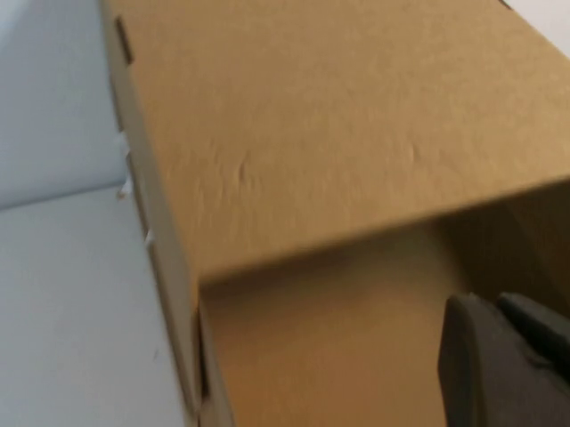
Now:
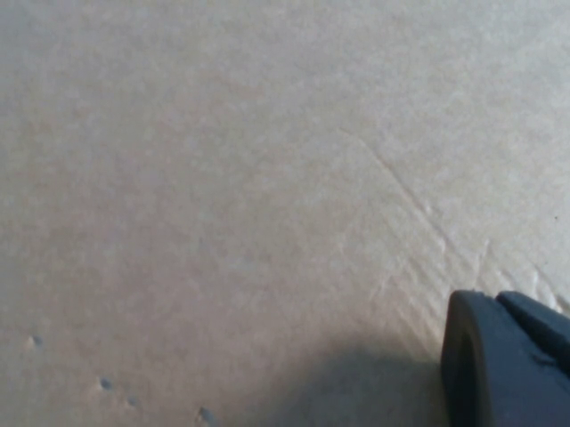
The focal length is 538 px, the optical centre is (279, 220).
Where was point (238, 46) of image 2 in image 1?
[286, 53]
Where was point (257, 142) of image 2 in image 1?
[288, 87]
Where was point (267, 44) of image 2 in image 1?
[300, 54]
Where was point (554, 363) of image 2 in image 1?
on the gripper
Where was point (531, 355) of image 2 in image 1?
on the gripper
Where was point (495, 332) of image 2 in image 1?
on the gripper
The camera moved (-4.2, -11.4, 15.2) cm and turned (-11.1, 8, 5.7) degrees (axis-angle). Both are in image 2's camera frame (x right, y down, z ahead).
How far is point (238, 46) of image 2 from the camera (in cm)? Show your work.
In image 1: (286, 53)
Lens distortion: small
Without the rotation = (286, 53) rotated by (11.1, -8, -5.7) degrees = (184, -69)
Shift in y = -69 − 46 = -115 px
Pixels from centre = -69 − 220 = -289 px
Depth = (focal length × move down − pixels from centre × move ahead) ÷ shift = (538 × (-11.4) − (-289) × 15.2) ÷ (-115) = (-6133.2 − (-4392.8)) ÷ (-115) = -1740.4 ÷ (-115) = 15.1 cm
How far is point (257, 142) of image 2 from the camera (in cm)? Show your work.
In image 1: (288, 87)
Lens distortion: small
Without the rotation = (288, 87) rotated by (11.1, -8, -5.7) degrees = (190, -29)
Shift in y = -29 − 142 = -171 px
Pixels from centre = -29 − 220 = -249 px
Depth = (focal length × move down − pixels from centre × move ahead) ÷ shift = (538 × (-11.4) − (-249) × 15.2) ÷ (-171) = (-6133.2 − (-3784.8)) ÷ (-171) = -2348.4 ÷ (-171) = 13.7 cm
